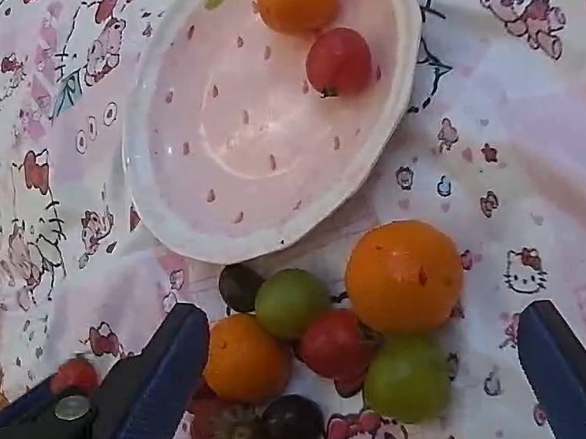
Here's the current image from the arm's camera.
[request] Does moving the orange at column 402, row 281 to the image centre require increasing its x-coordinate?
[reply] no
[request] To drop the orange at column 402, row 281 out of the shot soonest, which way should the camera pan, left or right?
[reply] left
